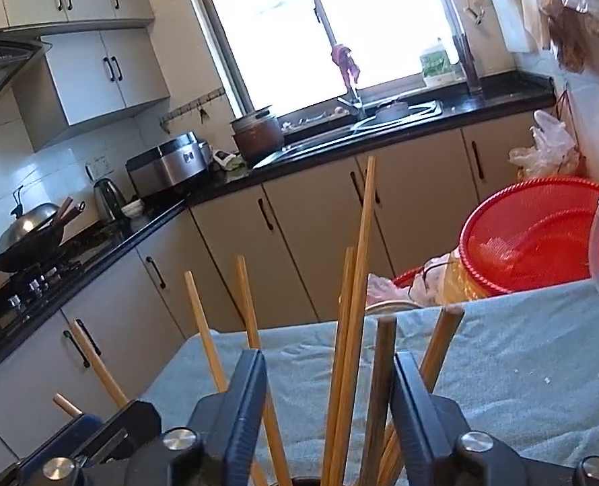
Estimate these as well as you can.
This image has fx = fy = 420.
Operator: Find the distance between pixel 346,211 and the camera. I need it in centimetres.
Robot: Maybe 145.8 cm.
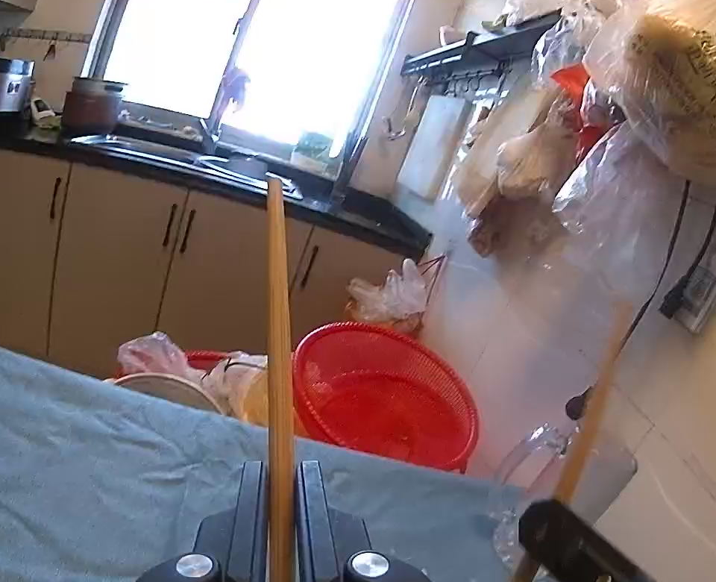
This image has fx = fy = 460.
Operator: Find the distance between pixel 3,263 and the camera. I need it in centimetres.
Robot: Maybe 113.7 cm.
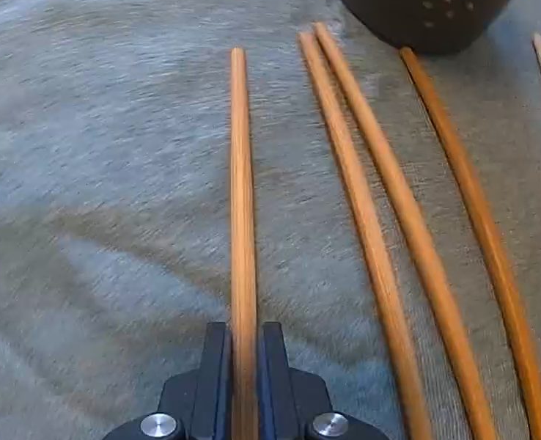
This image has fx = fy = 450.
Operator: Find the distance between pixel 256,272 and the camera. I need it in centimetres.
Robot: Maybe 13.7 cm.
